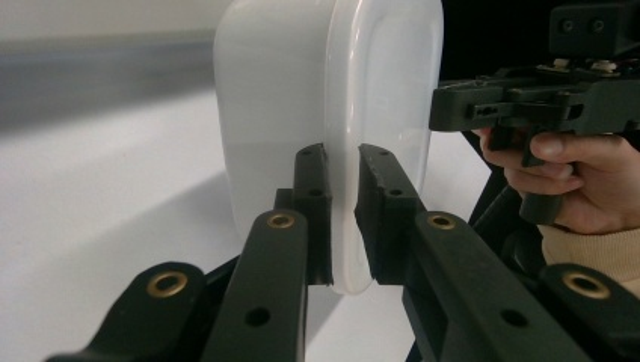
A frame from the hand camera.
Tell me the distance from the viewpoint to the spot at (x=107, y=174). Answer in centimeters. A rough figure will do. 18
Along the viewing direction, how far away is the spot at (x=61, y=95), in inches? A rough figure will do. 7
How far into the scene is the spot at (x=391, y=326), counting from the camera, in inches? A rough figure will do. 10
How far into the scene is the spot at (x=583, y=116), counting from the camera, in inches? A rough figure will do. 7
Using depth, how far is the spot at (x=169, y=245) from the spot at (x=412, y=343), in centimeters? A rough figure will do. 20
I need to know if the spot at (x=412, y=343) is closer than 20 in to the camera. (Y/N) Y
